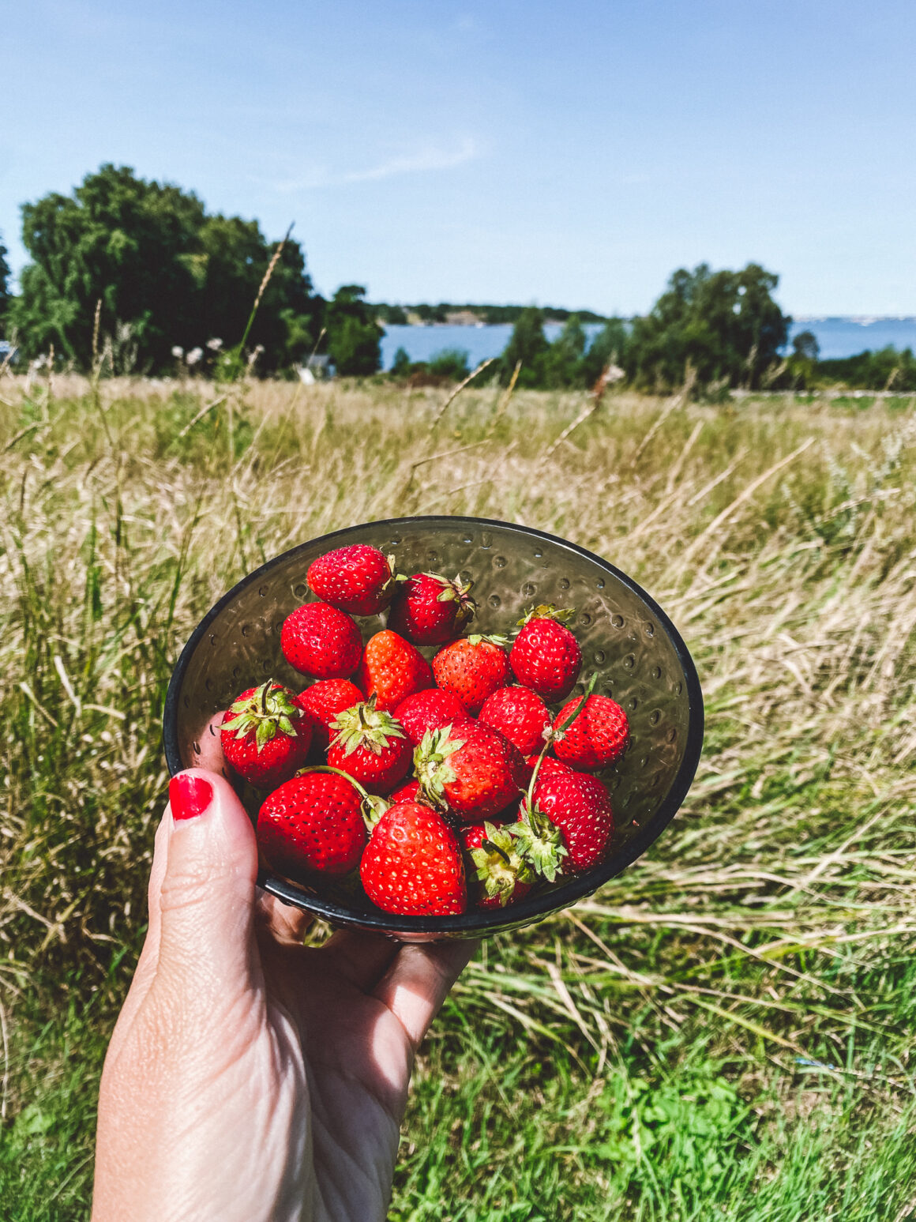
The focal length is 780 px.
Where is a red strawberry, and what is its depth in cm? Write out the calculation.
Pixel: (414, 864)
Opposite edges: (390, 808), (437, 915)
Apparent span = sqrt((437 - 390)^2 + (915 - 808)^2) = 117 px
Real span ≈ 3.2 cm
Depth = focal length * real span / apparent span = 780 * 3.2 / 117 = 21.3 cm
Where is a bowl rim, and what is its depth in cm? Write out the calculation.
Pixel: (489, 914)
Opposite edges: (170, 679), (679, 808)
Apparent span = sqrt((679 - 170)^2 + (808 - 679)^2) = 525 px
Real span ≈ 12.9 cm
Depth = focal length * real span / apparent span = 780 * 12.9 / 525 = 19.2 cm
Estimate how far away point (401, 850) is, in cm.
21.2
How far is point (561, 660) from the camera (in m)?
0.26
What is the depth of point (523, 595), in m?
0.30
